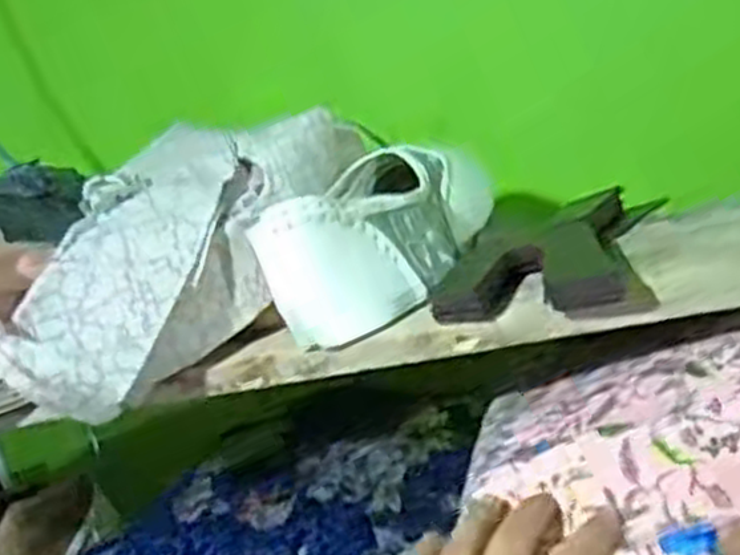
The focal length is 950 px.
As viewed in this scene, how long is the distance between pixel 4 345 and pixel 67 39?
599 mm

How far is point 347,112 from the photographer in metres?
1.041

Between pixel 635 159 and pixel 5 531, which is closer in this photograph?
pixel 5 531

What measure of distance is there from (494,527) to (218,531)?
0.222 metres

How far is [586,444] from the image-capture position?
44.5 centimetres

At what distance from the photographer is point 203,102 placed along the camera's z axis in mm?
1030

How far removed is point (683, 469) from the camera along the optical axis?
414mm

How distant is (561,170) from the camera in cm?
97.8

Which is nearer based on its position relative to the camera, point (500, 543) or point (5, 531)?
point (500, 543)

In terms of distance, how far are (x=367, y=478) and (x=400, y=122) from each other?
539 mm

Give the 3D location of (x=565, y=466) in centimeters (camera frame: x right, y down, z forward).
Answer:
(9.1, 8.8, 44.3)

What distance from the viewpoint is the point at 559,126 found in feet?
3.174

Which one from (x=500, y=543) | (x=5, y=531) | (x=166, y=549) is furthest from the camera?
(x=5, y=531)

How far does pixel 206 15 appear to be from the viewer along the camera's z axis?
1.017 m

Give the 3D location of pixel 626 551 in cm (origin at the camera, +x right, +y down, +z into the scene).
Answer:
(10.5, 11.3, 39.2)

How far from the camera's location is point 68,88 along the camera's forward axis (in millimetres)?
985

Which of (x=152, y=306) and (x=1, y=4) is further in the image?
(x=1, y=4)

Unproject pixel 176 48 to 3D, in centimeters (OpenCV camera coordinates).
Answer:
(-20.9, -24.7, 101.5)

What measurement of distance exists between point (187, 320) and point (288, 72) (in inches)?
21.68

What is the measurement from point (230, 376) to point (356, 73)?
572mm

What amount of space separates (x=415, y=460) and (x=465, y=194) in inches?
6.94

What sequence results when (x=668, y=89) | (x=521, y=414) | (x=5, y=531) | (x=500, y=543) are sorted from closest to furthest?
(x=500, y=543), (x=521, y=414), (x=5, y=531), (x=668, y=89)

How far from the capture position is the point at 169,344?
1.763 feet
